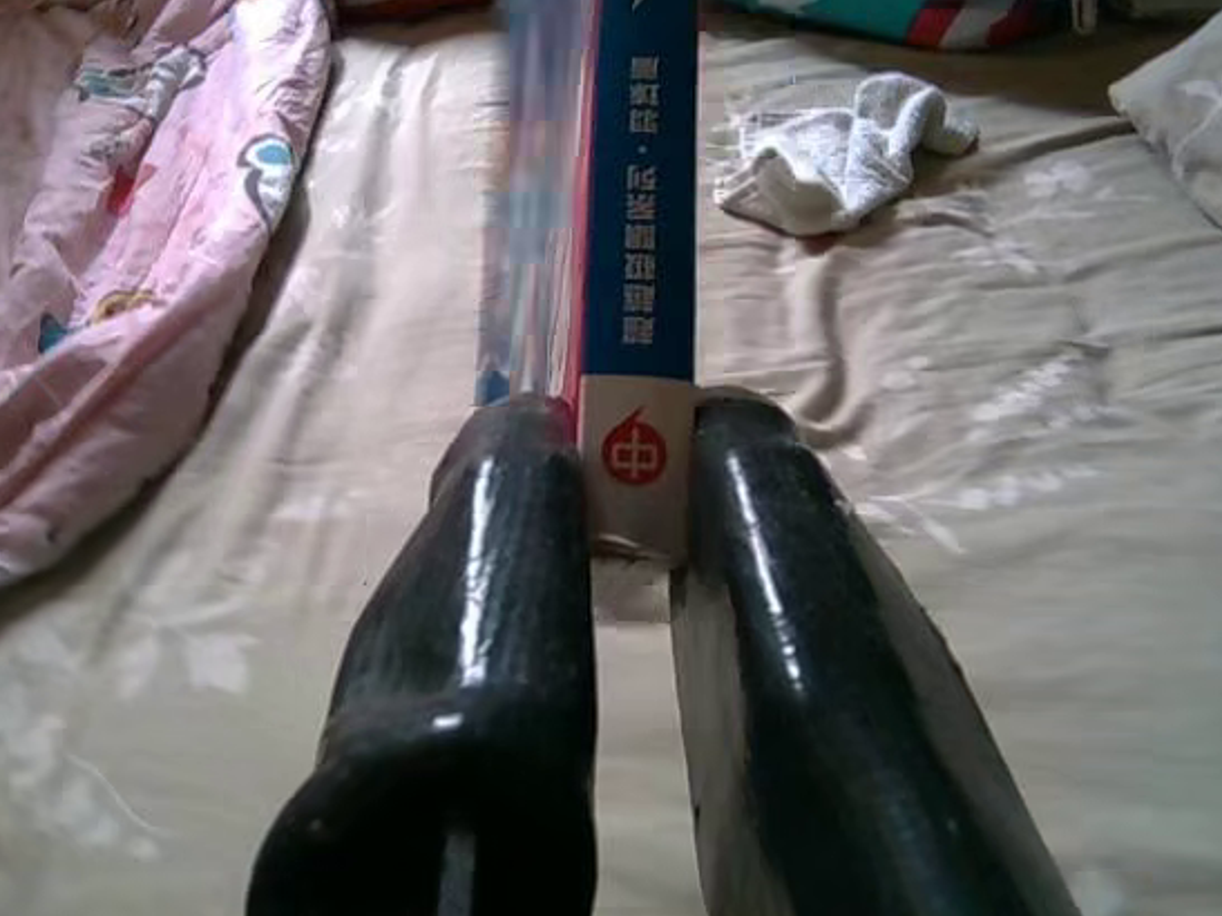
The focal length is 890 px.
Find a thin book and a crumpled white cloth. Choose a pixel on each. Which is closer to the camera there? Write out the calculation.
Thin book: pixel (637, 139), depth ≈ 9.2 cm
Crumpled white cloth: pixel (843, 148), depth ≈ 65.4 cm
Depths: 9.2 < 65.4
Closer: thin book
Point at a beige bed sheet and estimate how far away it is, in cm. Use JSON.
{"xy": [1030, 452], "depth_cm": 44.8}
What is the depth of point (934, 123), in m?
0.660
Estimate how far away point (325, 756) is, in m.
0.063
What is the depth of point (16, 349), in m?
0.601
